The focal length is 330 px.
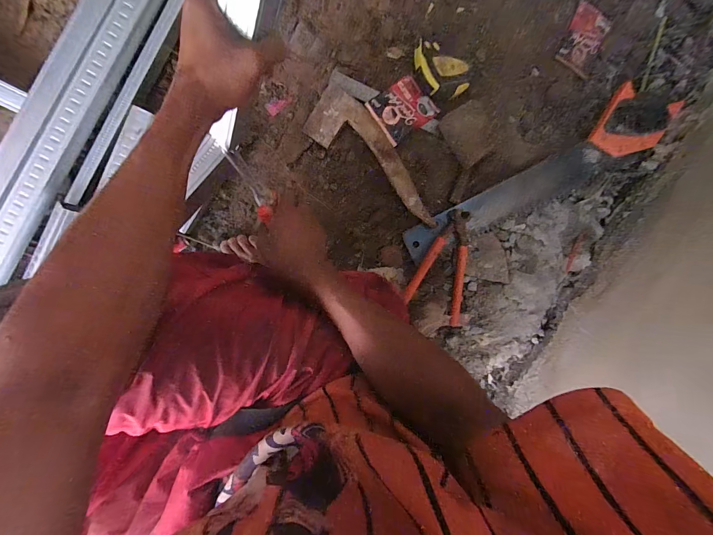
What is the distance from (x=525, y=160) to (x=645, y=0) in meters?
0.346

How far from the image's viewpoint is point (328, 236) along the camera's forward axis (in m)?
0.627

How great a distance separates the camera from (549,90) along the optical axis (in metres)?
0.621

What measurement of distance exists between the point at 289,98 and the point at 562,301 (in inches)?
25.21

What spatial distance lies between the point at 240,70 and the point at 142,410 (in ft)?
0.974

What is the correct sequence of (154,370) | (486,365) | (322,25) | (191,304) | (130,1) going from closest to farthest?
(154,370), (191,304), (130,1), (322,25), (486,365)

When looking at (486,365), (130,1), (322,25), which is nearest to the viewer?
(130,1)

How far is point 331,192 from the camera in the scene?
0.612 metres

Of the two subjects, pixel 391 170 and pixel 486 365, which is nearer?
pixel 391 170

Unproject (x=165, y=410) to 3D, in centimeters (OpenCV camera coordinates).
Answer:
(-16.8, 12.6, 29.2)

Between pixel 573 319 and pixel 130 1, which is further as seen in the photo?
pixel 573 319

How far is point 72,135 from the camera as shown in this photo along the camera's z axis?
49.0cm

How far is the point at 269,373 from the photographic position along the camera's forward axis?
33.1 centimetres

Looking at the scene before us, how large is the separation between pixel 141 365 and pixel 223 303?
8.8 cm

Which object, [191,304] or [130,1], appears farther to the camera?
[130,1]

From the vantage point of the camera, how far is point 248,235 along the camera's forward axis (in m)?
0.611

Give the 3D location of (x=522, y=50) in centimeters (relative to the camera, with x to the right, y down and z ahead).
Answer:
(30.7, -40.1, 61.4)

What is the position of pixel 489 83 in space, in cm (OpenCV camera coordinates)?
(24.6, -34.0, 61.3)

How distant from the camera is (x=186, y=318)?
0.985ft

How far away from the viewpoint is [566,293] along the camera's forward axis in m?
0.653

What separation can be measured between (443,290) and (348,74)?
0.422 m

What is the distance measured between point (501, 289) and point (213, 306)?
1.708 ft

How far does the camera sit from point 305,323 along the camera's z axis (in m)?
0.366
